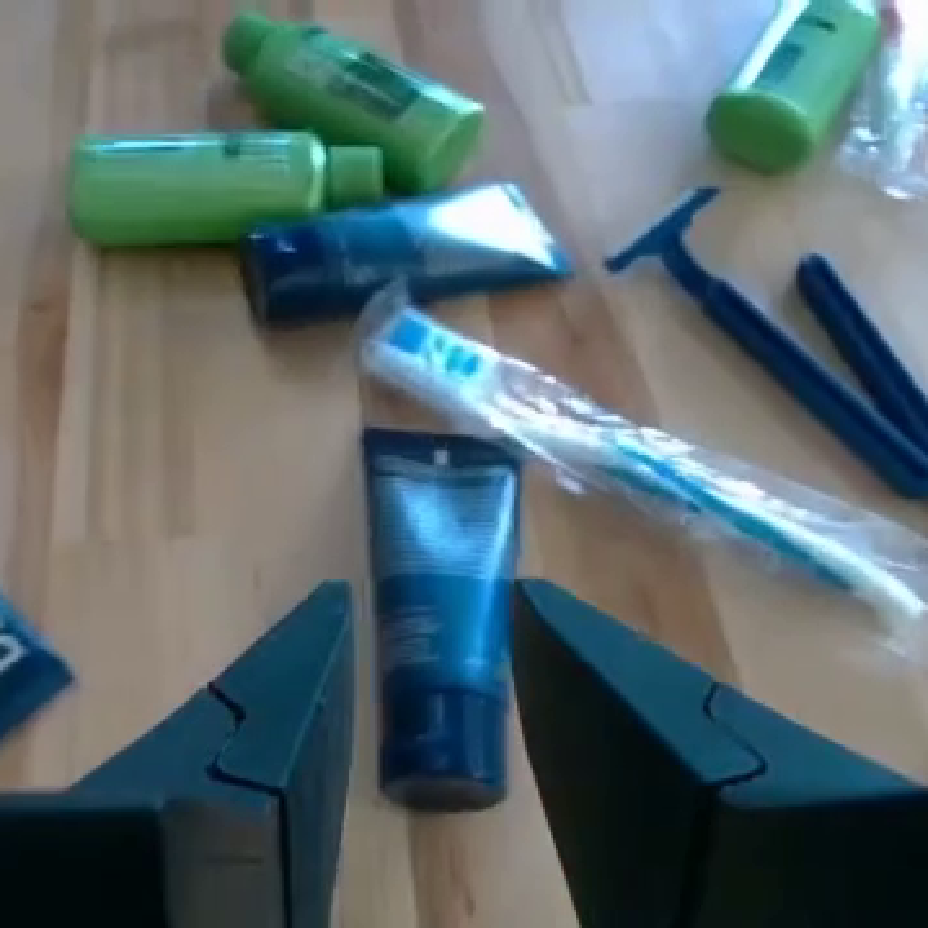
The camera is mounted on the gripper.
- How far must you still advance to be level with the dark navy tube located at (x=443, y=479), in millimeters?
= 116
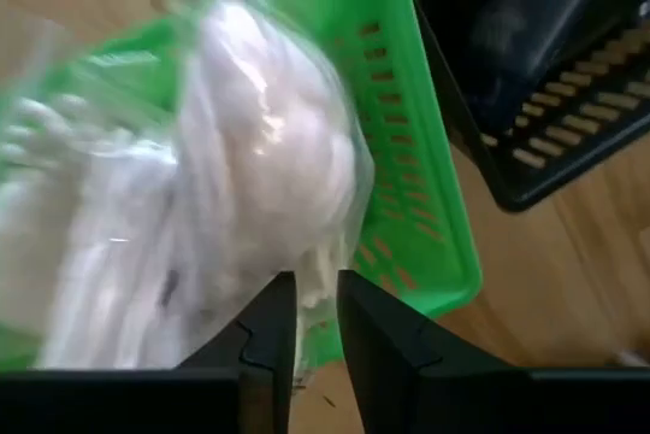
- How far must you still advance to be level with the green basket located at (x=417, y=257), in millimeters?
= 30
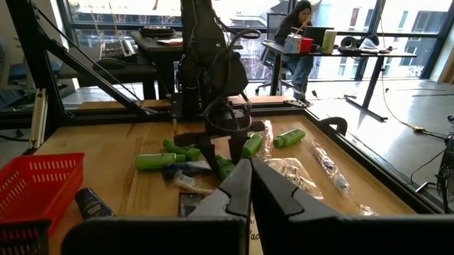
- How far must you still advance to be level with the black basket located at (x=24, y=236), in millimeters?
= 125
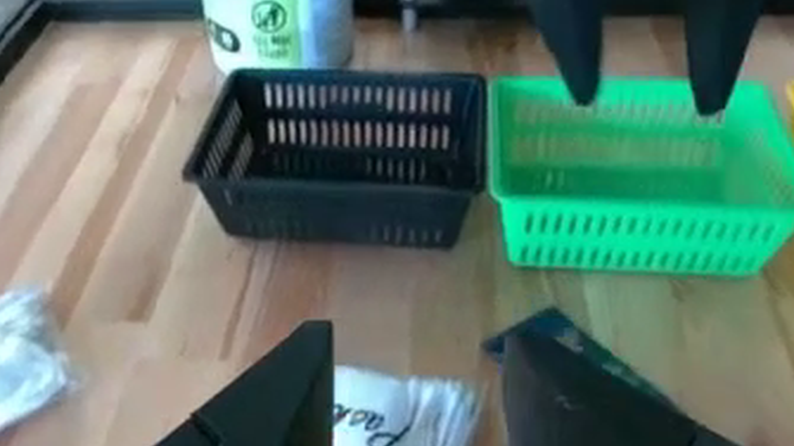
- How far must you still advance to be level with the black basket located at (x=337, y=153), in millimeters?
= 395
